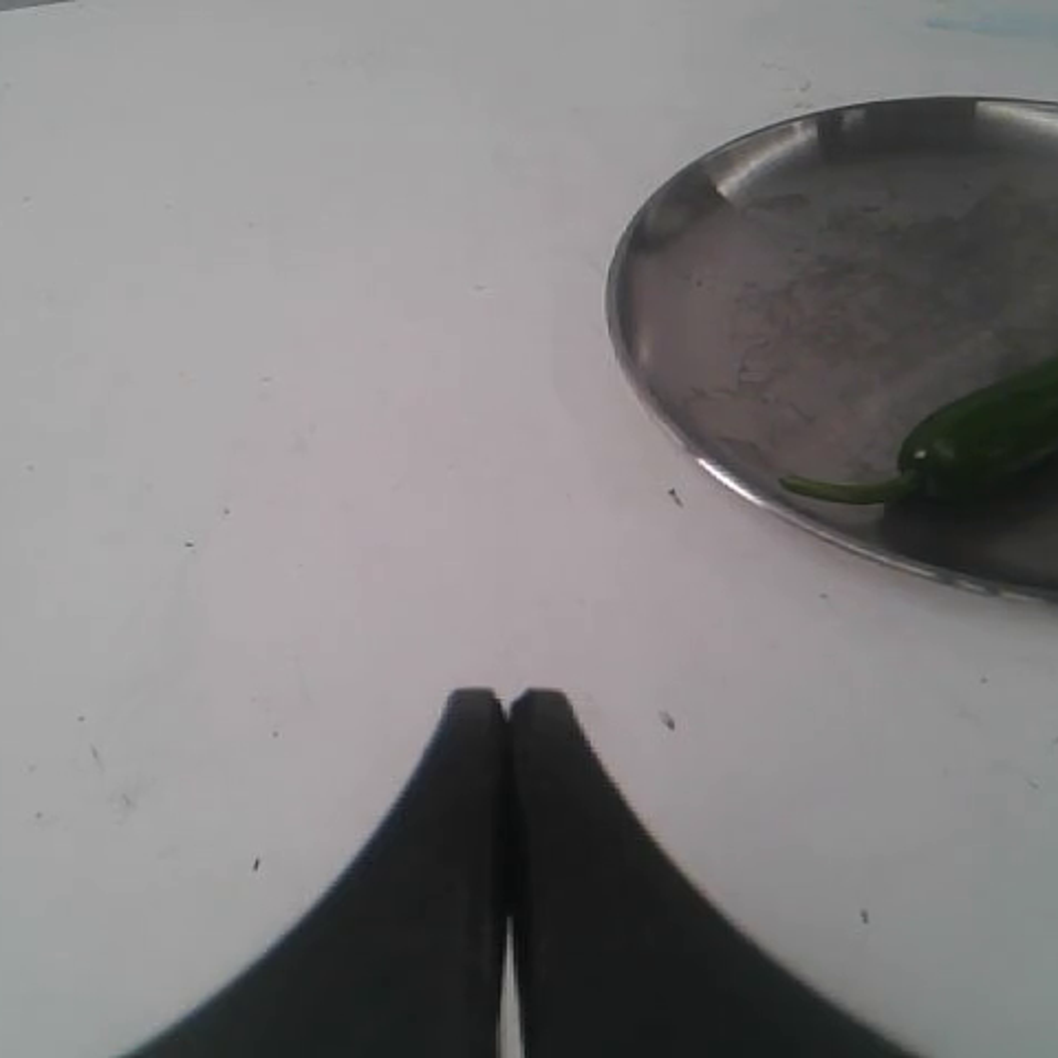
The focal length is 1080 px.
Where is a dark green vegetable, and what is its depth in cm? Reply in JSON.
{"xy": [1026, 411], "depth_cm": 29.4}
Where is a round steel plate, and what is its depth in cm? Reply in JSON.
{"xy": [761, 241], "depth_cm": 39.2}
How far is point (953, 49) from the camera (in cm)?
48.3
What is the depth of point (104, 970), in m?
0.224
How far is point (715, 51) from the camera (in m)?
0.519
